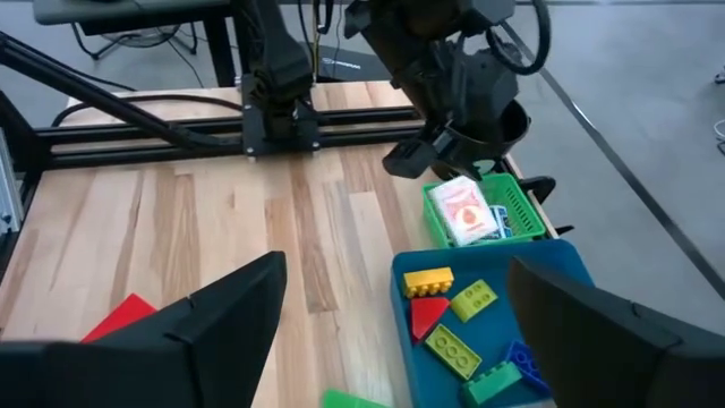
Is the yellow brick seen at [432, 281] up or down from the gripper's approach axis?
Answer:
down
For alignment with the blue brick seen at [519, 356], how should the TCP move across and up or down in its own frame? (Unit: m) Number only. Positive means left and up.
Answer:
[-0.178, -0.270]
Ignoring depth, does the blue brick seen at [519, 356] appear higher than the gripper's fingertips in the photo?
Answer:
No.
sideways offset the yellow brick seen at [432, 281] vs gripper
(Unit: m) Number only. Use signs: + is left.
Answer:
-0.078
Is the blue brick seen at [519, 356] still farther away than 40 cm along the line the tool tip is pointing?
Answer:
No.
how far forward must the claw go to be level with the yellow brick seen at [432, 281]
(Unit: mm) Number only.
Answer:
315
